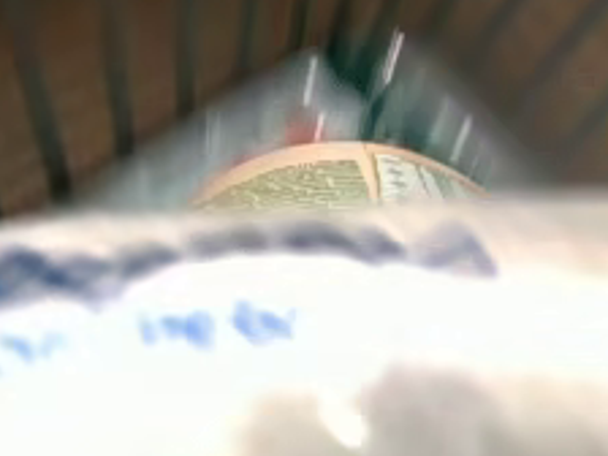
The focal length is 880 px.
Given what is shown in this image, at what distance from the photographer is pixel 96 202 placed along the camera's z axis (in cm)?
42.1

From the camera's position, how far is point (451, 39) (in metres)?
0.477

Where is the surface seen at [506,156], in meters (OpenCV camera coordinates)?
(0.110, -0.039, 0.473)

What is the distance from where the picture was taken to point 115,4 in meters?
0.337

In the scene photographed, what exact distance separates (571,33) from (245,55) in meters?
0.158

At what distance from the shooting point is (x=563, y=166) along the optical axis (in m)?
0.462

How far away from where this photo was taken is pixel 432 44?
19.18 inches

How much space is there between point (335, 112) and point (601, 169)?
5.51 inches

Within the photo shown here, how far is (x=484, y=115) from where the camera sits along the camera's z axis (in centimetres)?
48.0

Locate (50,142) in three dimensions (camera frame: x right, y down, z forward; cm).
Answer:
(-10.8, -3.7, 38.5)

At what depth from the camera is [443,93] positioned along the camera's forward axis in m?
0.480

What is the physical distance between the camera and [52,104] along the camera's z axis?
366mm

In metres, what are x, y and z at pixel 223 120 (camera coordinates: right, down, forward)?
(-0.039, -0.054, 0.444)

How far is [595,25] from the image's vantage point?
1.300 feet
